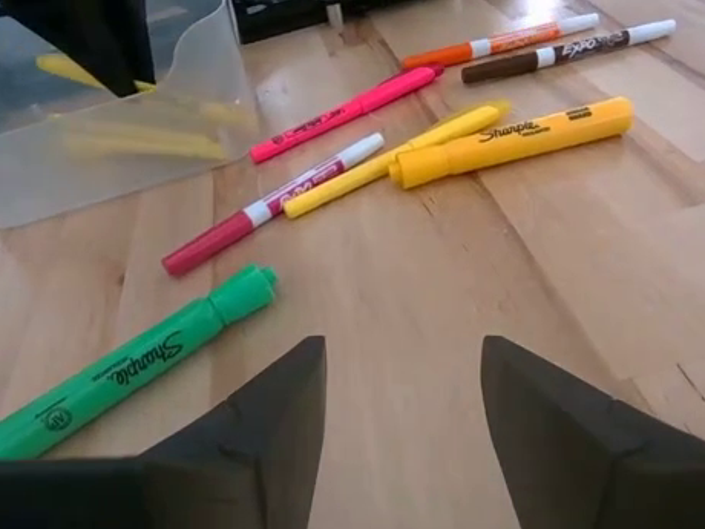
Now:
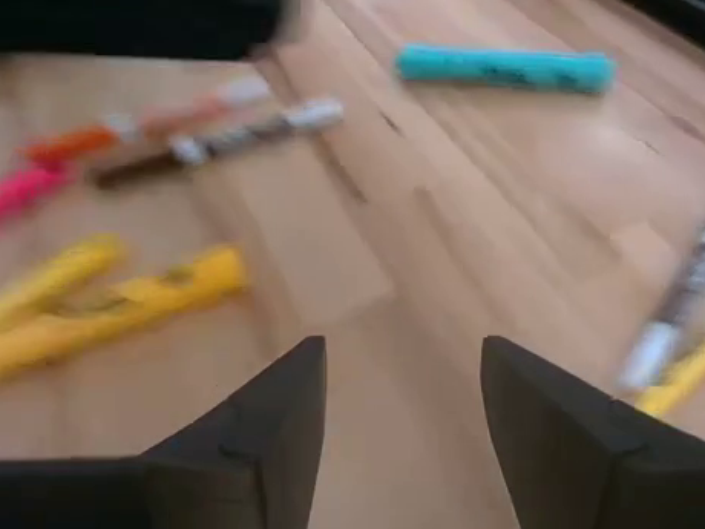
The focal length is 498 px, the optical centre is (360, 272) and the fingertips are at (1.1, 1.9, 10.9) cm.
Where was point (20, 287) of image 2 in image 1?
[440, 127]
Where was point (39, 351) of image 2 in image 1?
[471, 159]
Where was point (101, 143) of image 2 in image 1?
[466, 56]
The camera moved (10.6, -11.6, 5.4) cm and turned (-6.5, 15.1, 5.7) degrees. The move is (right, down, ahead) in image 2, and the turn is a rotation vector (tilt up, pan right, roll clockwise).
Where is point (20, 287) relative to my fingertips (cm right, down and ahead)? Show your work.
In image 1: (440, 127)
Lens distortion: small
Without the rotation = (440, 127) rotated by (6.5, -15.1, -5.7) degrees = (290, 63)
Parallax in x = 290 − 20 = 270 px
Pixels from centre = 290 − 360 = -70 px
Depth = (focal length × move right − pixels from centre × move ahead) ÷ parallax = (498 × 10.6 − (-70) × 5.4) ÷ 270 = (5278.8 − (-378)) ÷ 270 = 5656.8 ÷ 270 = 21.0 cm
Right of the camera ≈ -14.5 cm
Down from the camera ≈ 0.6 cm
Offset = (right, down, depth) − fingertips = (-14.5, 0.6, 21.0) − (1.1, 1.9, 10.9) = (-15.6, -1.3, 10.1) cm
Between the fingers? no
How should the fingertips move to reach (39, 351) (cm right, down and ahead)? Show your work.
In image 1: (471, 159)
Lens distortion: small
Without the rotation = (471, 159) rotated by (6.5, -15.1, -5.7) degrees = (325, 96)
Parallax in x = 325 − 39 = 286 px
Pixels from centre = 325 − 360 = -35 px
Depth = (focal length × move right − pixels from centre × move ahead) ÷ parallax = (498 × 10.6 − (-35) × 5.4) ÷ 286 = (5278.8 − (-189)) ÷ 286 = 5467.8 ÷ 286 = 19.1 cm
Right of the camera ≈ -12.5 cm
Down from the camera ≈ 3.1 cm
Offset = (right, down, depth) − fingertips = (-12.5, 3.1, 19.1) − (1.1, 1.9, 10.9) = (-13.6, 1.2, 8.2) cm
Between the fingers? no
